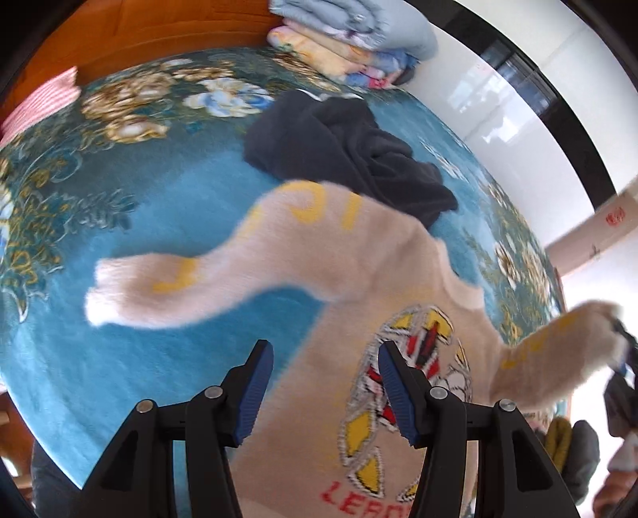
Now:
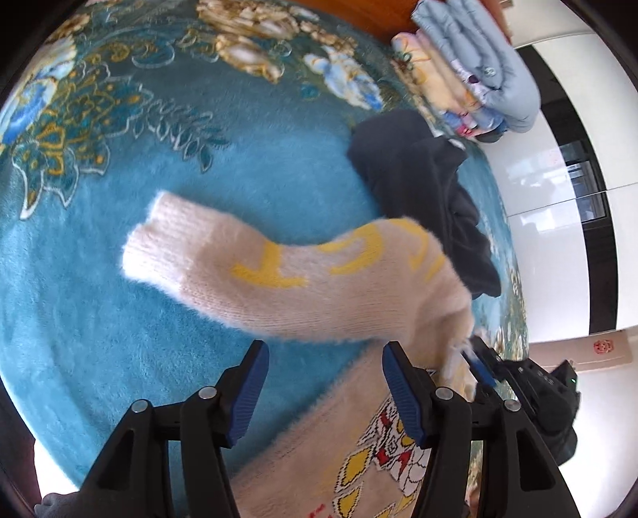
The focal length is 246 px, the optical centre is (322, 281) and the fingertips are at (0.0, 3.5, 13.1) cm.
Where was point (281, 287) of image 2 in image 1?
[192, 286]
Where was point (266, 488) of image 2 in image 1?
[252, 474]
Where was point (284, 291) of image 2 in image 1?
[191, 286]
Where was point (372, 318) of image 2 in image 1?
[293, 280]
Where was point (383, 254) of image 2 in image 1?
[266, 221]
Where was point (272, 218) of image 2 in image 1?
[184, 240]
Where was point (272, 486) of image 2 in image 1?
[260, 471]
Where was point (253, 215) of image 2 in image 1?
[168, 245]
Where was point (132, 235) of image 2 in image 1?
[87, 296]
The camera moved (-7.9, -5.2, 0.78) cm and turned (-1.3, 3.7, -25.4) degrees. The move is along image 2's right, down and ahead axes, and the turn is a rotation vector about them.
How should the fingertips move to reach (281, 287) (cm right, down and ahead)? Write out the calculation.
In image 1: (192, 286)
Lens distortion: too large to triangulate
Depth ≈ 15.8 cm
Right of the camera = (x − centre x) × depth ÷ focal length = (281 − 322) × 15.8 ÷ 246 = -2.6 cm
Down from the camera = (y − centre y) × depth ÷ focal length = (287 − 281) × 15.8 ÷ 246 = 0.4 cm
From the fingertips = (right, down, depth) − fingertips = (-2.6, 0.4, 15.8) − (0.0, 3.5, 13.1) = (-2.6, -3.1, 2.7) cm
Is that point where the fingertips would close? no
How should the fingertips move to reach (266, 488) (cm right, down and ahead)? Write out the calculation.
In image 1: (252, 474)
Lens distortion: too large to triangulate
Depth ≈ 14.4 cm
Right of the camera ≈ -4.7 cm
Down from the camera ≈ 17.0 cm
From the fingertips = (right, down, depth) − fingertips = (-4.7, 17.0, 14.4) − (0.0, 3.5, 13.1) = (-4.7, 13.5, 1.3) cm
Is that point where the fingertips would close? no
